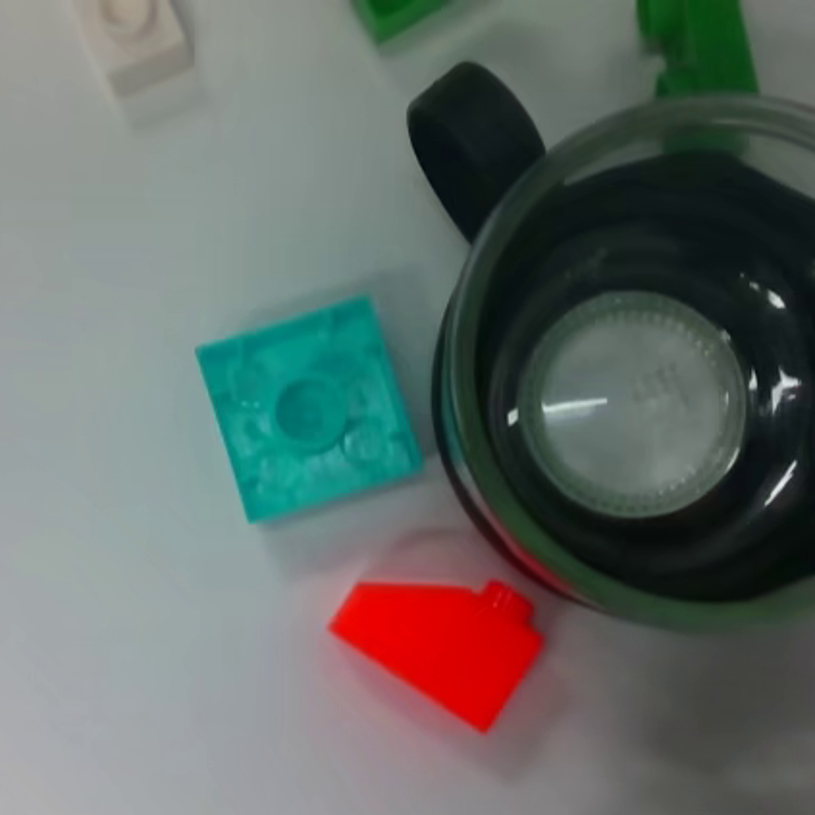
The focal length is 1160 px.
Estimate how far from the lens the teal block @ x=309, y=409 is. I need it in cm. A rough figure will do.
Approximately 21 centimetres.

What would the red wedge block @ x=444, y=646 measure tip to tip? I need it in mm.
It's 30 millimetres long.

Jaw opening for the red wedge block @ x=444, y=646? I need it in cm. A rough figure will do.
Looks like 2 centimetres.

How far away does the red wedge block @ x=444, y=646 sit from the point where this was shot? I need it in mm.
Roughly 204 millimetres from the viewpoint.

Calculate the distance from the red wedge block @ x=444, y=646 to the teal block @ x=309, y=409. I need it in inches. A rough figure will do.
Around 2 inches.

